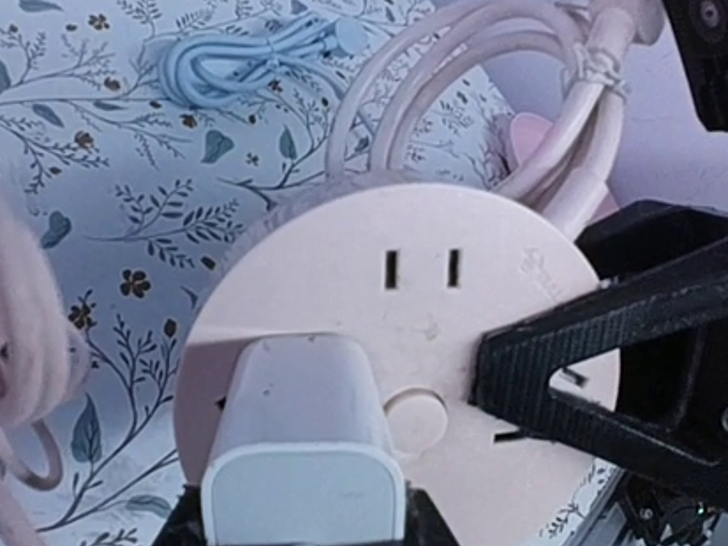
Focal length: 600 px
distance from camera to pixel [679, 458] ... 0.125 m.
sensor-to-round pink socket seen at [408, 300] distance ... 0.118 m.
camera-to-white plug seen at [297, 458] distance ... 0.074 m.
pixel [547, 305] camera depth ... 0.123 m.
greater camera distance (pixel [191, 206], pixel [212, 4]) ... Pixel [212, 4].
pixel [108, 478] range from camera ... 0.238 m.
